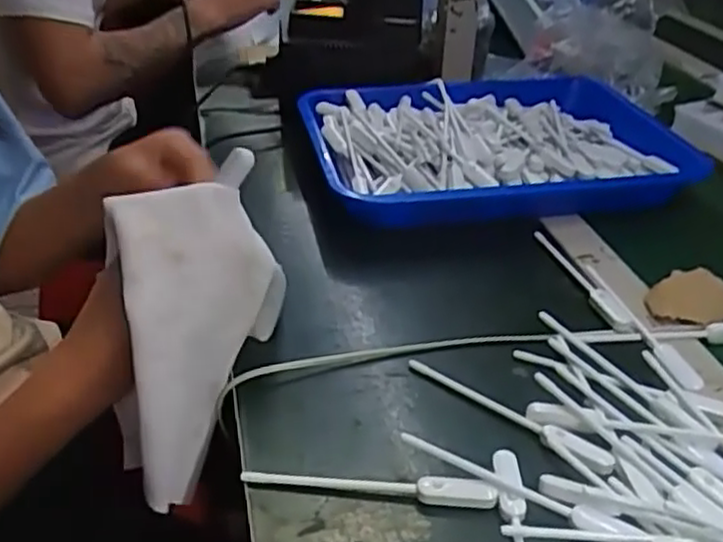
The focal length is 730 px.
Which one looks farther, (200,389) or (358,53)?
(358,53)

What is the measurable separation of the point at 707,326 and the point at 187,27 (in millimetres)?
821

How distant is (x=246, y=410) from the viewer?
0.48 metres

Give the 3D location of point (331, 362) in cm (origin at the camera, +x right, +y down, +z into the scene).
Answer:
(-2.1, 6.3, 50.1)

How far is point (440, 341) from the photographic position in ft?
1.72

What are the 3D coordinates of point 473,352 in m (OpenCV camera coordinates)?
(0.079, 0.058, 0.518)

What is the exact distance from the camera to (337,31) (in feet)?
2.75

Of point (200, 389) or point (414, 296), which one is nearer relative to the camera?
point (200, 389)

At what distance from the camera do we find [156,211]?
42.9 centimetres

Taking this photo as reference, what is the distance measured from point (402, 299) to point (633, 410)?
190 mm

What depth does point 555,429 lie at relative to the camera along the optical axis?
44.6 centimetres

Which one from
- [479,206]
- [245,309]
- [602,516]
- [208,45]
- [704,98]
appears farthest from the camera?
[208,45]

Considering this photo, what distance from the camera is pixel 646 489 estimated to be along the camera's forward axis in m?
0.41

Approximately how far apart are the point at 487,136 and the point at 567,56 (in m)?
0.24

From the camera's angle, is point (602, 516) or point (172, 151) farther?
point (172, 151)

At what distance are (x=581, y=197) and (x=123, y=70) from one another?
2.082 feet

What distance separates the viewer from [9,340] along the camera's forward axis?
61.3cm

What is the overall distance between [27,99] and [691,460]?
989 mm

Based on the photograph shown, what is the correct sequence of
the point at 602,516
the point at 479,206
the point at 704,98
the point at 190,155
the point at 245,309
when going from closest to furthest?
the point at 602,516, the point at 245,309, the point at 190,155, the point at 479,206, the point at 704,98

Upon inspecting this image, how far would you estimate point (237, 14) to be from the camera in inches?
45.08

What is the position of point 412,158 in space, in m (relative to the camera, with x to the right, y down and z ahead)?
(0.048, -0.106, 0.688)

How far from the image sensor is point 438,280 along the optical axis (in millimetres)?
597

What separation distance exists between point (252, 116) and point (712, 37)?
0.56 m
